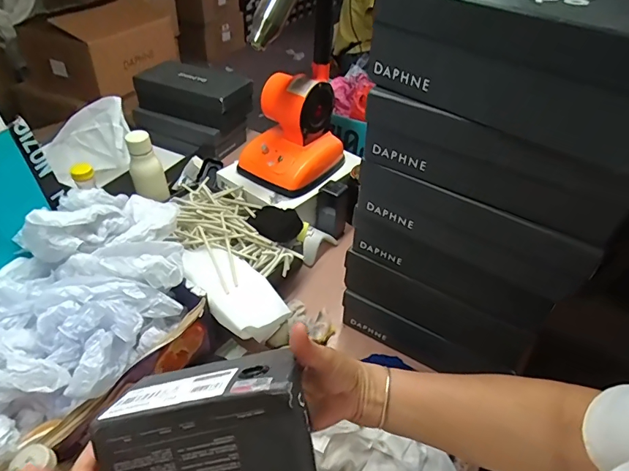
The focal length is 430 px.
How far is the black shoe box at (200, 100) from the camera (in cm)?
120.4
